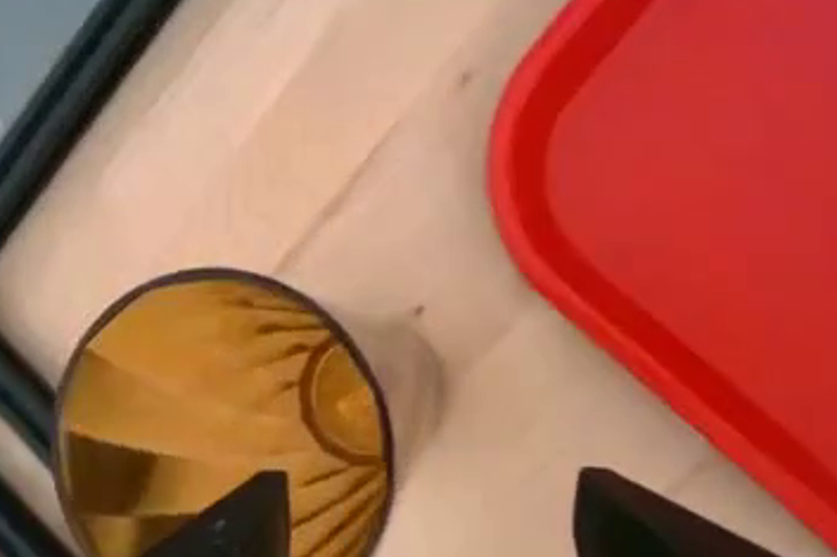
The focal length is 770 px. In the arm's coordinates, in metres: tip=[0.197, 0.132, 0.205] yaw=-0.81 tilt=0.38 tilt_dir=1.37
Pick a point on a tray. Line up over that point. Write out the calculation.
Tray: at (807, 178)
Where the gripper would land: (519, 391)
Offset right in the picture ≈ 0.108 m
Offset up in the picture ≈ 0.082 m
Picture right, in the arm's axes = (cos(yaw), sin(yaw)) = (cos(-0.81), sin(-0.81)) = (0.689, -0.724)
Picture up, in the arm's axes = (-sin(yaw), cos(yaw)) = (0.724, 0.689)
Move = offset right × picture right + offset up × picture up = 0.108 × (0.689, -0.724) + 0.082 × (0.724, 0.689) = (0.134, -0.022) m
Goal = tip + move = (0.197, 0.132) + (0.134, -0.022) = (0.331, 0.110) m
Length of the move = √(0.134² + (-0.022)²) = 0.136 m
Lined up already (within 0.02 m)? 0.136 ≥ 0.02, so no
